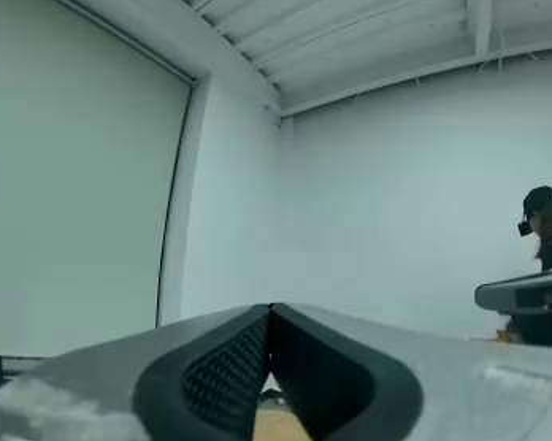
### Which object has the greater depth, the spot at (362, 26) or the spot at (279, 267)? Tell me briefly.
I think the spot at (279, 267).

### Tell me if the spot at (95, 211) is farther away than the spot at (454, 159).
no

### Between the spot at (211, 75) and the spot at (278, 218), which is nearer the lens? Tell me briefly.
Should be the spot at (211, 75).

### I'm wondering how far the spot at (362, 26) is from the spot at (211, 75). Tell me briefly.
Around 1.21m, point to point.

